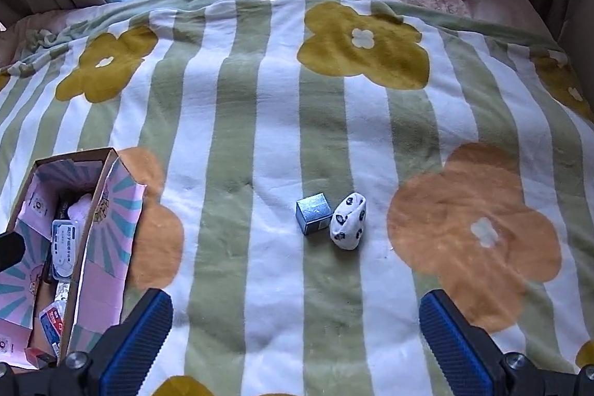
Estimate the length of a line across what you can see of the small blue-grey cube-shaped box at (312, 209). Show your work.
Actual span ≈ 4.5 cm
Edge pixels: (308, 197), (320, 230)
Span in pixels = √((320 − 308)² + (230 − 197)²) = 35 px
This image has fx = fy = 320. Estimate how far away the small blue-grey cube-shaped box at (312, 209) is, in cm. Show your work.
Depth = focal length × actual span / span in pixels = 320 × 4.5 / 35 = 41.1 cm
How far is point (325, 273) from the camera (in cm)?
38.7
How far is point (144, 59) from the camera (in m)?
0.56
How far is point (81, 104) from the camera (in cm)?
51.6
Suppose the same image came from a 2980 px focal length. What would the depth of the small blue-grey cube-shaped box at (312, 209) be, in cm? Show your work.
Depth = focal length × actual span / span in pixels = 2980 × 4.5 / 35 = 383.1 cm
